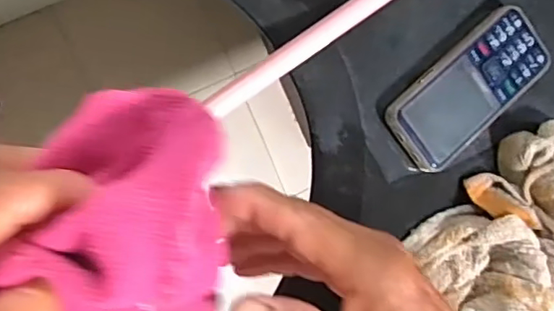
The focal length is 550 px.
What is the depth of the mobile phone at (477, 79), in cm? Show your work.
Opposite edges: (403, 150), (536, 30)
Real size across the view ≈ 13.2 cm
Size in pixels = √((536 - 403)² + (150 - 30)²) = 179 px
Distance = focal length · real size / size in pixels = 550 · 13.2 / 179 = 40.6 cm
